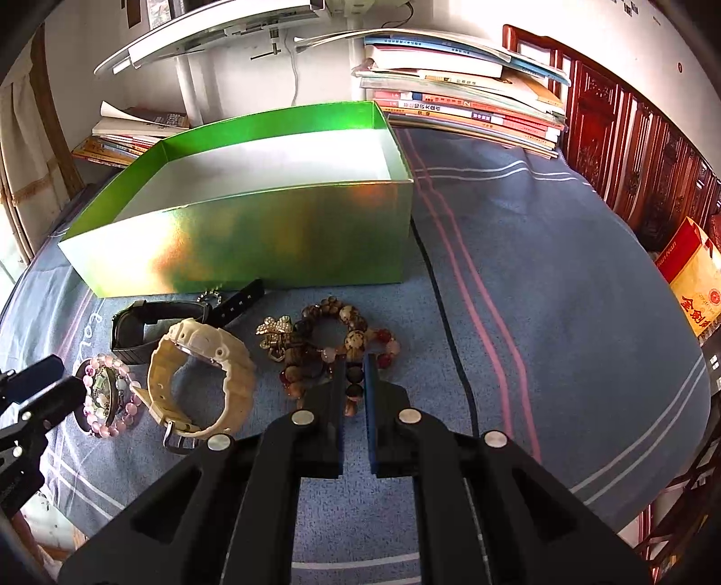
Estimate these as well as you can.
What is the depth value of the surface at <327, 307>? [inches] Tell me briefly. About 6.4 inches from the camera.
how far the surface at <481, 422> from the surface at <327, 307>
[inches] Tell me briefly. It's about 4.2 inches.
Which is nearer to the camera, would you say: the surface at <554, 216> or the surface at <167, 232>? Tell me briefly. The closer one is the surface at <167, 232>.
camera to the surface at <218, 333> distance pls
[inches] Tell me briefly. The depth is 4.6 inches.
